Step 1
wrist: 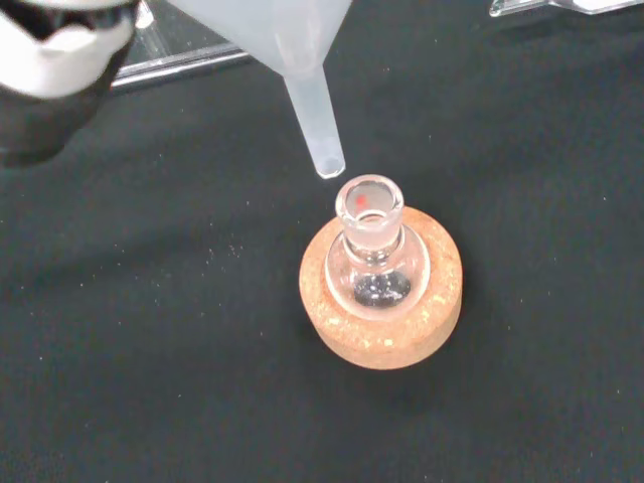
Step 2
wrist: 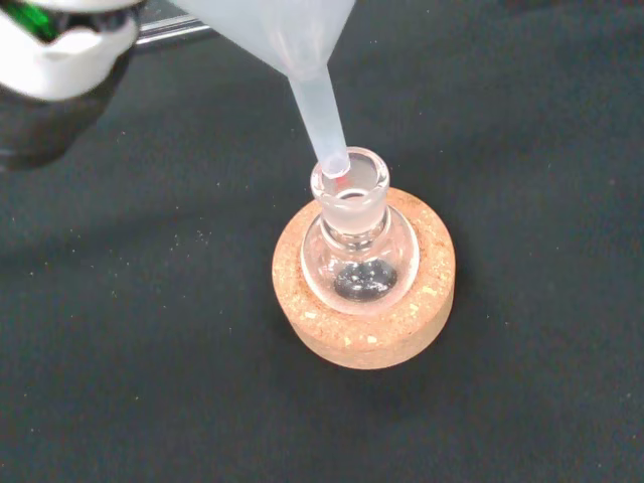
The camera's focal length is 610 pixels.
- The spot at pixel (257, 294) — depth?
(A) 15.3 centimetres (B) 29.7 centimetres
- B
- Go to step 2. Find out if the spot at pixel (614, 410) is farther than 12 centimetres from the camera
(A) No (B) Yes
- B
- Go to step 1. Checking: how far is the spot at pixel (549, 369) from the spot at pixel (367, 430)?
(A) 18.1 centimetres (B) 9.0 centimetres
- B
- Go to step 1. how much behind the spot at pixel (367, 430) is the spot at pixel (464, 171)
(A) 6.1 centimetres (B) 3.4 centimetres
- A
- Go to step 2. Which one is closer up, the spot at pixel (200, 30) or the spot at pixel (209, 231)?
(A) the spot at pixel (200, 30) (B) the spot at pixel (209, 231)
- B
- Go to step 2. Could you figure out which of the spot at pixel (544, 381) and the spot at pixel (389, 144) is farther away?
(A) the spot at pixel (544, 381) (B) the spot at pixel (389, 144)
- B
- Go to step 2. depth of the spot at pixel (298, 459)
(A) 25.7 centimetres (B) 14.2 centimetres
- A
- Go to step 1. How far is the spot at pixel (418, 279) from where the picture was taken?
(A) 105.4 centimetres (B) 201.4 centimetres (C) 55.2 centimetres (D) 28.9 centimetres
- D
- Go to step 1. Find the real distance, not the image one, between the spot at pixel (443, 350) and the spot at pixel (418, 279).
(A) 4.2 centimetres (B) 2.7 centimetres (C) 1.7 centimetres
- A
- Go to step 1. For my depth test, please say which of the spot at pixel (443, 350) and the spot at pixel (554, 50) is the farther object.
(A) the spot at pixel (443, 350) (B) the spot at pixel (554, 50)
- B
